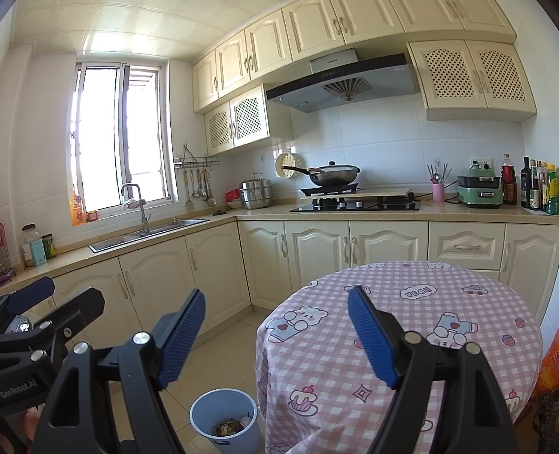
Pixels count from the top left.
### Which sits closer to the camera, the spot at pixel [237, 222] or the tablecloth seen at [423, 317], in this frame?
the tablecloth seen at [423, 317]

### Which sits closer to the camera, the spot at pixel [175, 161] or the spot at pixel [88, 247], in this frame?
the spot at pixel [88, 247]

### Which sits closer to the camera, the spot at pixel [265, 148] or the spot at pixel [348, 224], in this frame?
the spot at pixel [348, 224]

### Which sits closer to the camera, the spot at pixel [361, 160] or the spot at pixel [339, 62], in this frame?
the spot at pixel [339, 62]

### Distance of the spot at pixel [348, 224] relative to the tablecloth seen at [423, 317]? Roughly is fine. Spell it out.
eighty-two centimetres

